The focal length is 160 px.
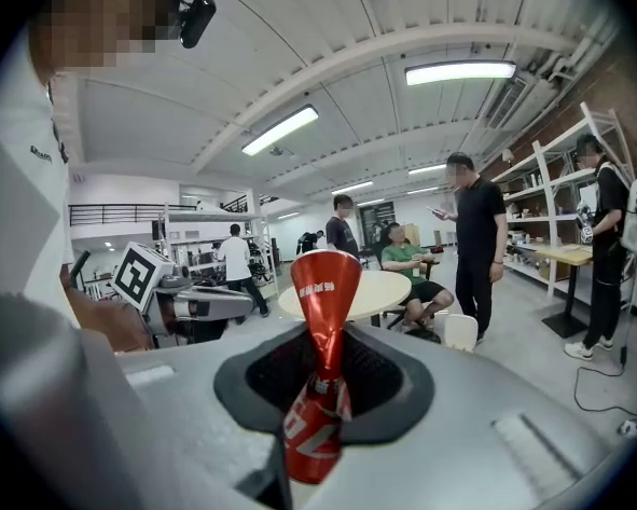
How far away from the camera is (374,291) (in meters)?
1.01

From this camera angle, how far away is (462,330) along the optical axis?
64.6 cm

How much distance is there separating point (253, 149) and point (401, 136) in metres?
2.44

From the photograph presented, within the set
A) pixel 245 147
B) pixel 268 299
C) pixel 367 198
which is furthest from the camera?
pixel 367 198

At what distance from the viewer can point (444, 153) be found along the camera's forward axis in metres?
2.89

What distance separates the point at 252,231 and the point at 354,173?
9.831 feet

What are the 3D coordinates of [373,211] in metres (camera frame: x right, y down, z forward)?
(1.824, -1.426, 5.091)

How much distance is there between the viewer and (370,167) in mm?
3720

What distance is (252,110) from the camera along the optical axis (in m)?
1.39

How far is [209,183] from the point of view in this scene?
8.762 ft

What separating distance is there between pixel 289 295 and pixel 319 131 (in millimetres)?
2435

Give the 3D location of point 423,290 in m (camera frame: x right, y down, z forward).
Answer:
(0.965, 0.345, 1.338)

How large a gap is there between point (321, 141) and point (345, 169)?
143.7 cm

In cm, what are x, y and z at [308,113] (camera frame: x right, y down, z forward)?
(-12.0, -146.5, 134.8)

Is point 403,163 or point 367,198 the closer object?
point 403,163

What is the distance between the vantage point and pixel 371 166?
3652 millimetres

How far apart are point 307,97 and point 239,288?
9.505ft

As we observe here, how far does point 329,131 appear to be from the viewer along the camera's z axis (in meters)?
2.16

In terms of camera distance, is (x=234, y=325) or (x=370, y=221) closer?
(x=234, y=325)

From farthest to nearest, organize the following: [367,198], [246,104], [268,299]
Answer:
[367,198], [268,299], [246,104]

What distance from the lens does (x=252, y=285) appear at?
8.526 ft

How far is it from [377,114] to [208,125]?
237.2 centimetres

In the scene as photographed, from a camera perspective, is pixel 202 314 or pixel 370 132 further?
pixel 370 132
